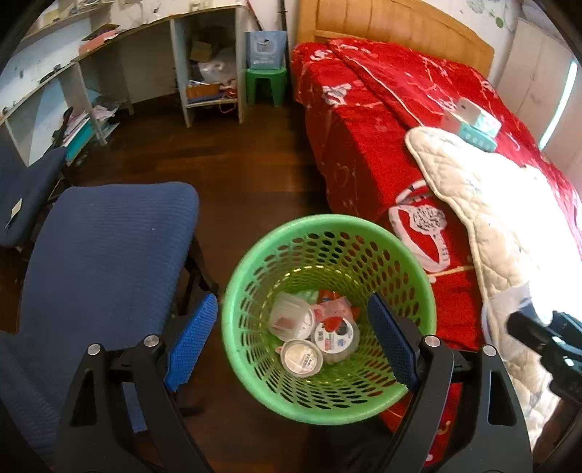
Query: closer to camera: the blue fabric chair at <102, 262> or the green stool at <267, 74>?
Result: the blue fabric chair
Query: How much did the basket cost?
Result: I can't tell the basket's price from the photo.
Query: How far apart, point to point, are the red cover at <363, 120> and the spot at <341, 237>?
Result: 0.359 m
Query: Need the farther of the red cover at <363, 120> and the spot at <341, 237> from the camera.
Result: the red cover at <363, 120>
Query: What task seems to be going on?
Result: Collecting items into a basket
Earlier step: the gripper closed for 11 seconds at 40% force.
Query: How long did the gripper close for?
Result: The gripper closed for 11 seconds.
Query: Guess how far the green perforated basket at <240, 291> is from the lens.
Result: 0.253 m
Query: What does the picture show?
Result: A bedroom with a bed, dark seating and a round basket holding a few small items, with black gripper parts at the edge of the view.
